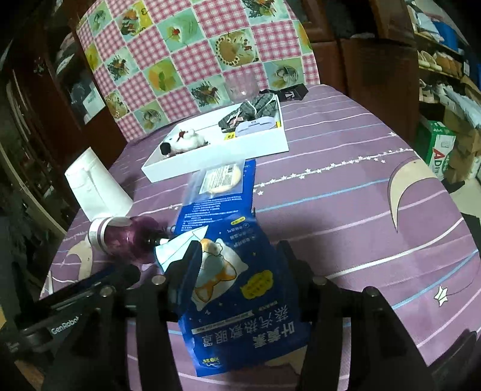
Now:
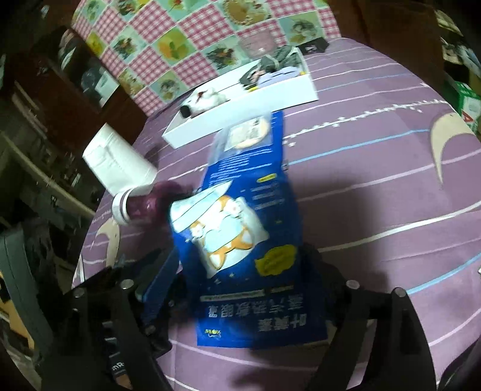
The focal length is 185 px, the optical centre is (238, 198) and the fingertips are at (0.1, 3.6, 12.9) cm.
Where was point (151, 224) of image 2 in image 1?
[128, 255]
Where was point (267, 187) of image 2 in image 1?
[240, 228]
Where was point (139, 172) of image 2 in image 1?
[116, 201]
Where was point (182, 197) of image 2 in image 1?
[160, 234]
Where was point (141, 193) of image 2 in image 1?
[120, 225]
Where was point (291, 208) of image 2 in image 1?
[263, 242]
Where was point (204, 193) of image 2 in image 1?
[185, 237]
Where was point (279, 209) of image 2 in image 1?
[253, 243]
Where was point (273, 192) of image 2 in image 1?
[246, 232]
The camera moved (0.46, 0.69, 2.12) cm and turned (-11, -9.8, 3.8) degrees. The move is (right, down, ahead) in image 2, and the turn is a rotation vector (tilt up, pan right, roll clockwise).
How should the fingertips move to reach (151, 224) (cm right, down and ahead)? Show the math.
Match in image 1: (128, 255)
Lens distortion: too large to triangulate
Depth ≈ 17.9 cm
Right of the camera ≈ -9.1 cm
Down from the camera ≈ 2.7 cm
Offset = (right, down, depth) − fingertips = (-9.1, 2.7, 17.9) − (0.1, 3.6, 12.9) = (-9.2, -0.9, 5.0) cm
Between the fingers? no
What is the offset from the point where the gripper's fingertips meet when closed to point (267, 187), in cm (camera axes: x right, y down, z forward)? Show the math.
Match in image 1: (240, 228)
Lens distortion: small
With the camera's turn undone = (240, 228) rotated by (11, 9.8, -3.8) degrees = (273, 191)
Parallax in x = 273 − 267 = 6 px, too small to triangulate
Depth ≈ 13.4 cm
Right of the camera = (x − centre x) × depth ÷ focal length = (267 − 238) × 13.4 ÷ 185 = 2.1 cm
Down from the camera = (y − centre y) × depth ÷ focal length = (187 − 198) × 13.4 ÷ 185 = -0.8 cm
Offset = (right, down, depth) − fingertips = (2.1, -0.8, 13.4) − (0.1, 3.6, 12.9) = (2.0, -4.4, 0.5) cm
Between the fingers? no
